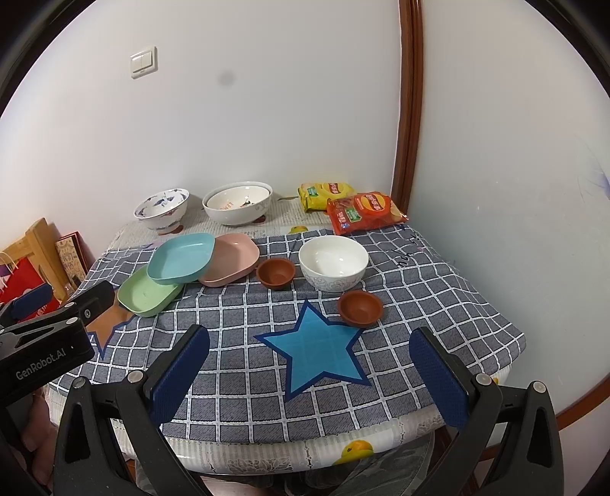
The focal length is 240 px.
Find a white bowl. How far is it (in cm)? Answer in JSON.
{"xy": [333, 263], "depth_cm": 45.4}
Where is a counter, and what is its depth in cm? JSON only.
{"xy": [244, 405], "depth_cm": 25.9}
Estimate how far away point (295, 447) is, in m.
0.218
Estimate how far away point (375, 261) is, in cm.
48.3
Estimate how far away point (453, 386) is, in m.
0.065
